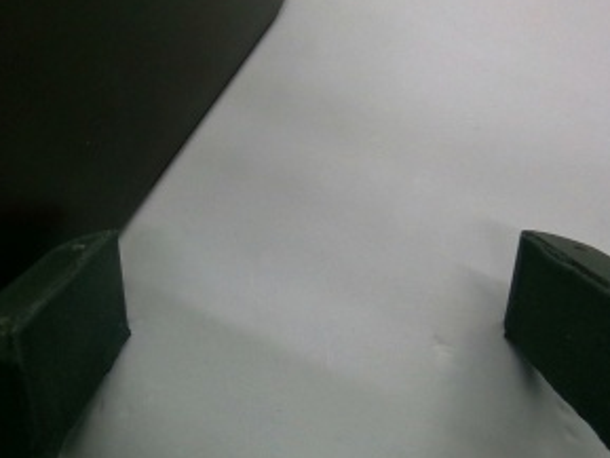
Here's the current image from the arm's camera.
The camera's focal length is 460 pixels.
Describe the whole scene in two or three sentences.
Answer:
A close-up view shows a plain, pale grey surface with faint shadows and a few small marks. Two dark gripper fingers come in from the left and right edges, and a large black area with a straight diagonal edge fills the upper left corner.
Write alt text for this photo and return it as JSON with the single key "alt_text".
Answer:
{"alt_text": "Two dark gripper fingers over a pale grey surface, with a large black shape in the upper left corner."}
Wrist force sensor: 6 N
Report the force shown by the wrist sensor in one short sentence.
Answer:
The wrist force sensor reads 6 N.
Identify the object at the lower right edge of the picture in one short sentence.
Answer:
It is a dark finger or jaw, most likely part of the gripper.
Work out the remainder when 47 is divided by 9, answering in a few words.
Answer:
The remainder is 2.
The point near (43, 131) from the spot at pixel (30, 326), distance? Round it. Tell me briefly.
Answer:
Around 2 inches, point to point.
